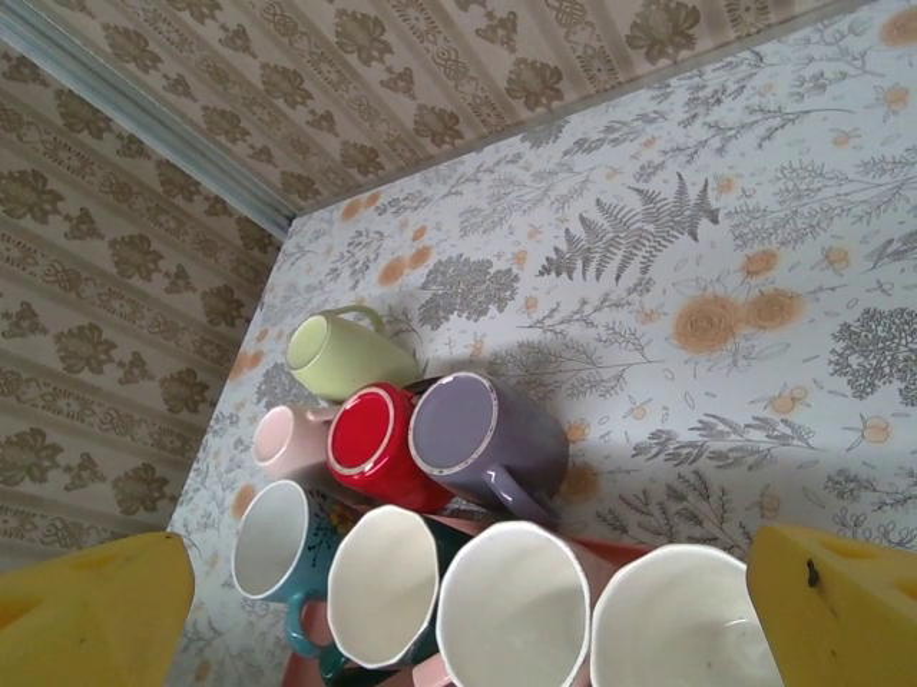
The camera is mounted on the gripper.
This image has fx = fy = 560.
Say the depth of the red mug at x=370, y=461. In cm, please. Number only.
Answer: 40.0
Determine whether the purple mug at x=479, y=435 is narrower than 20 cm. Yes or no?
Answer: Yes
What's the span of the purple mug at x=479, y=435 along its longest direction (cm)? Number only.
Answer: 11.5
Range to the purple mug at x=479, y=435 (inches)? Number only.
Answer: 13.9
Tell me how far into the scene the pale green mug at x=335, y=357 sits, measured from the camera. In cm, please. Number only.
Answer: 47.4
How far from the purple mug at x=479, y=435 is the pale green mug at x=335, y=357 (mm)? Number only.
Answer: 176
